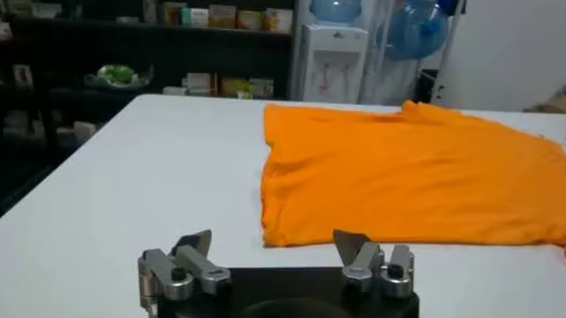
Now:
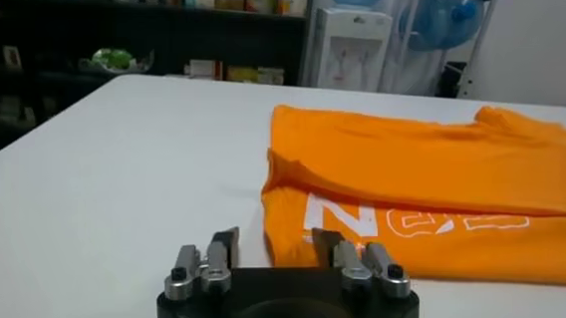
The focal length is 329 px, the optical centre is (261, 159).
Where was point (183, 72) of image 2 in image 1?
[181, 84]
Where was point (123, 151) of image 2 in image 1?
[154, 152]
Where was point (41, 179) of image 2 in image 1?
[105, 172]
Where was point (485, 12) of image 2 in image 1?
[450, 26]
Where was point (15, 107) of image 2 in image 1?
[24, 120]
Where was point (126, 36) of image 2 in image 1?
[127, 53]
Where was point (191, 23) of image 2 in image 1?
[187, 40]
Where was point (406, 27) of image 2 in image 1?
[381, 40]
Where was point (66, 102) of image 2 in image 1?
[71, 115]
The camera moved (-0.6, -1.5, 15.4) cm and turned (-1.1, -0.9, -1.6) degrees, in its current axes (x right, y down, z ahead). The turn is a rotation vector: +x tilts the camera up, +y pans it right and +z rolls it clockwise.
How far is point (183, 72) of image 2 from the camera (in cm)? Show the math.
Match in image 1: (181, 84)
Lens distortion: small
Corrected for the turn = (181, 84) rotated by (1.1, 0.9, 1.6) degrees = (188, 75)
Disparity in x = 188 - 183 = 5 px, too small to triangulate
Depth by eye ≈ 190.1 cm
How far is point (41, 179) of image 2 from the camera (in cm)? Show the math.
Match in image 1: (105, 172)
Lens distortion: small
Corrected for the turn = (105, 172) rotated by (1.1, 0.9, 1.6) degrees = (111, 161)
Disparity in x = 111 - 41 = 70 px
Pixels from centre = 111 - 261 = -150 px
Depth = (focal length × move right - pixels from centre × move ahead) / disparity = (329 × (-0.6) - (-150) × 15.4) / 70 = (-197.4 - (-2310)) / 70 = 2112.6 / 70 = 30.2 cm
